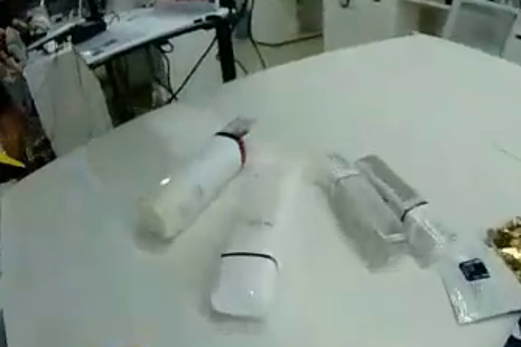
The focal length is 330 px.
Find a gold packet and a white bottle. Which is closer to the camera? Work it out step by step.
Gold packet: pixel (515, 241), depth ≈ 24.2 cm
White bottle: pixel (187, 192), depth ≈ 28.2 cm
Comparison: 24.2 < 28.2
Closer to the camera: gold packet
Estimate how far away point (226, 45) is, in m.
0.69
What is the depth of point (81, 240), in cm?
28.6
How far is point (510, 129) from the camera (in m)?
0.40
